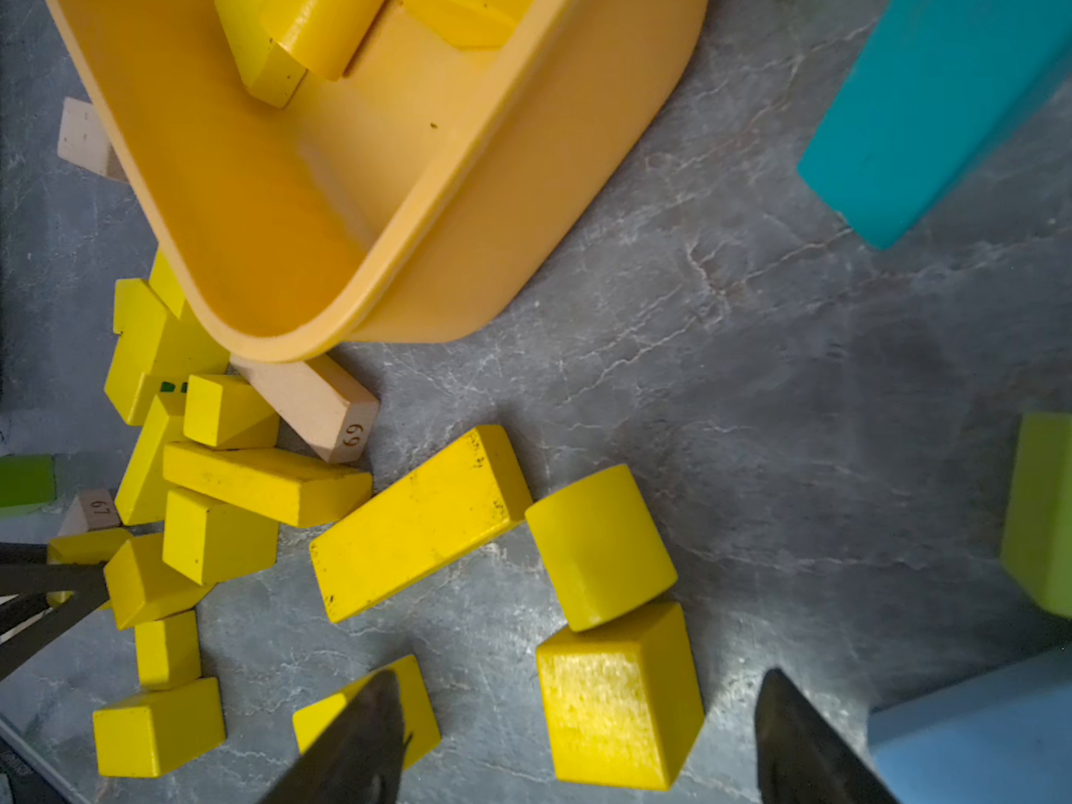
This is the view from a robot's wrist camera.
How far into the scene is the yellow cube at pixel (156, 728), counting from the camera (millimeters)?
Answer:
226 mm
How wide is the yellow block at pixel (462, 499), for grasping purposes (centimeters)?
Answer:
3.0 cm
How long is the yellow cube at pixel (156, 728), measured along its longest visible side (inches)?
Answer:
2.3 in
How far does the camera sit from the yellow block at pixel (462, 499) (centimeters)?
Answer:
15.9 cm
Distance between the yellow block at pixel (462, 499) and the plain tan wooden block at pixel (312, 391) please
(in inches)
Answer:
3.1 in
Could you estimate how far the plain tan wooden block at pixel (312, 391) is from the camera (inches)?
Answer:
7.6 in
